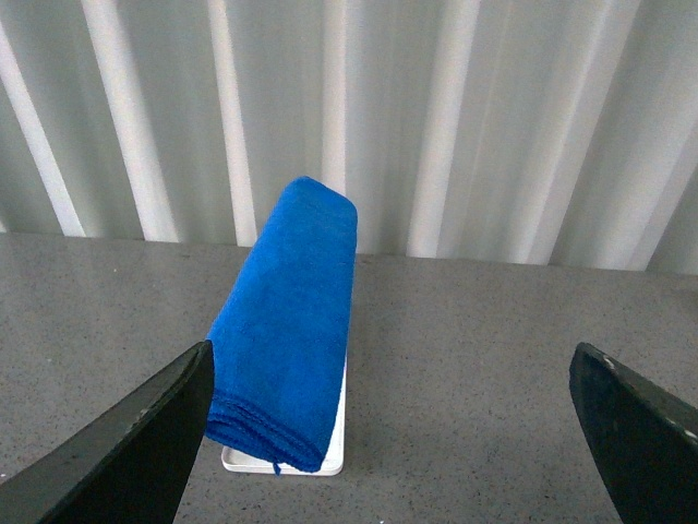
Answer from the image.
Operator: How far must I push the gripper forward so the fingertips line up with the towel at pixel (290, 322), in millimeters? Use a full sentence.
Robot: The approach depth from the fingertips to the towel is about 171 mm.
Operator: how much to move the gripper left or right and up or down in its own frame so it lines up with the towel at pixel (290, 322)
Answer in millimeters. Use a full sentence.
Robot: The sideways and vertical offset from the gripper's axis to the towel at pixel (290, 322) is 50 mm left and 118 mm down.
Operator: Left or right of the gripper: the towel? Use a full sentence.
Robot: To grasp the towel, the jaws have to slide left.
